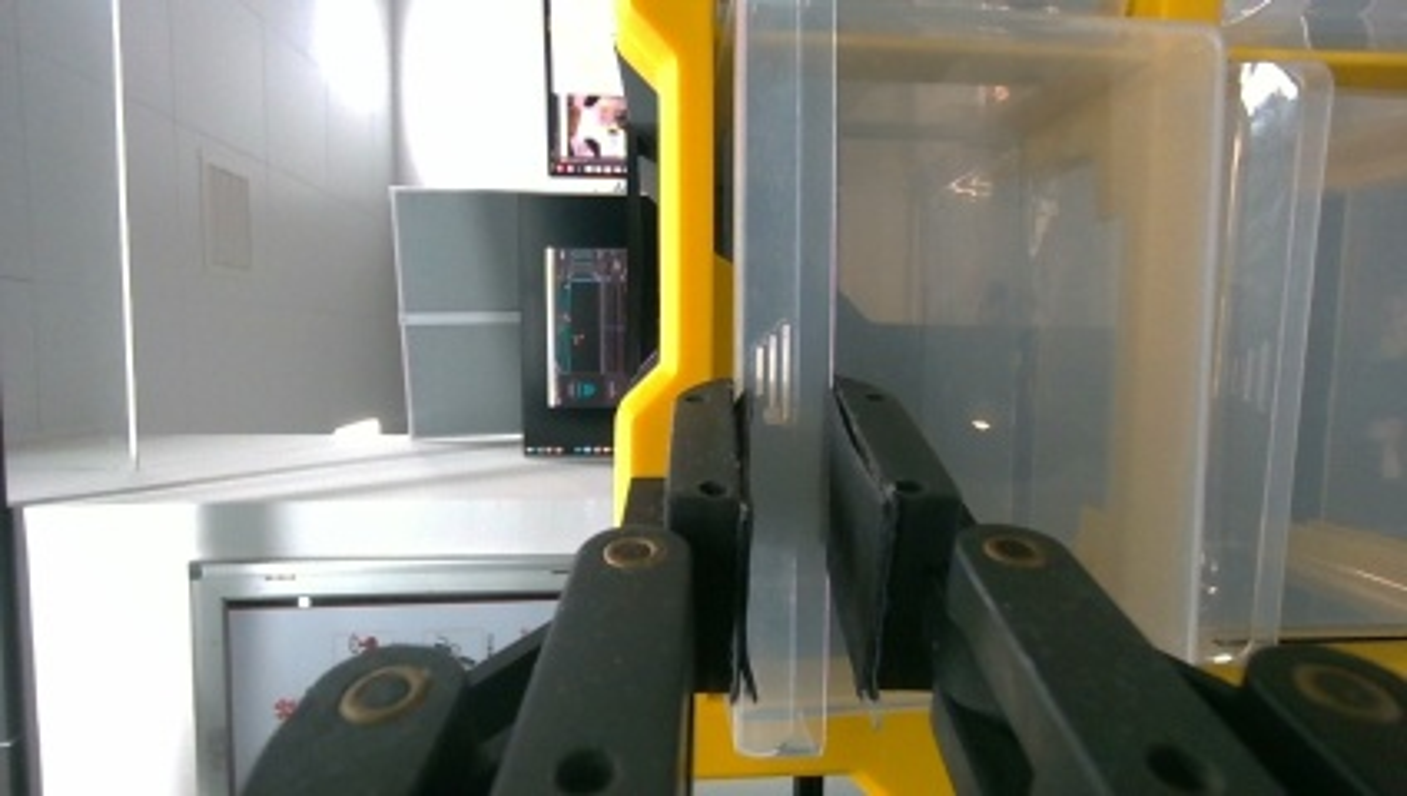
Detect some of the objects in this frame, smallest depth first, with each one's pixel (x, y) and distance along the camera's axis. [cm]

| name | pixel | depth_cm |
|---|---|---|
| yellow plastic rack | [668, 44] | 12.0 |
| computer monitor | [263, 631] | 124.2 |
| computer monitor | [585, 91] | 158.9 |
| grey partition panel | [456, 250] | 187.4 |
| grey partition panel | [462, 379] | 193.6 |

